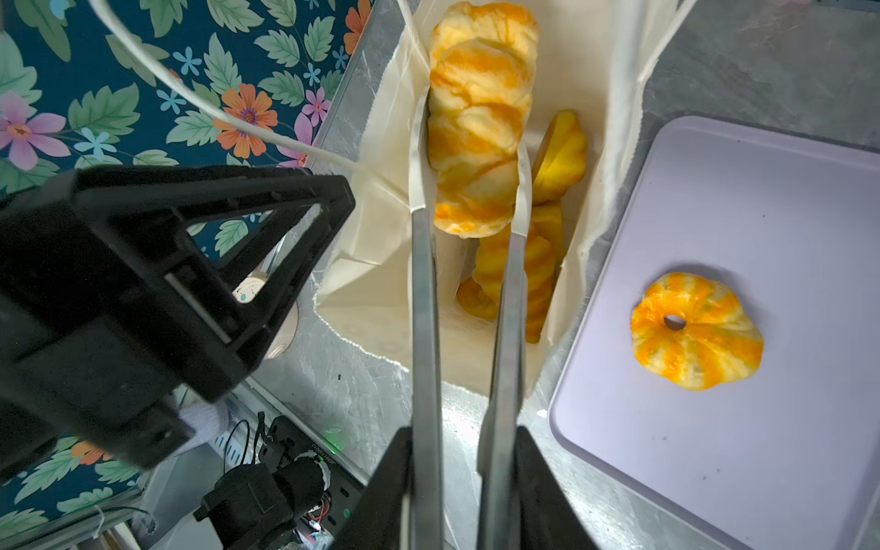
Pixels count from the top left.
> For alignment with the glossy croissant at pixel 707,354, would you move the gripper left or right?
A: left
B: right
B
> Which is closer to the end-of-arm tool, the paper bag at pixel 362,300 or the lilac tray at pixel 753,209?
A: the paper bag
B: the lilac tray
A
> How far in the gripper's pointing direction does the glossy croissant at pixel 707,354 lie beyond the fingertips?
A: 75 mm
B: 160 mm
B
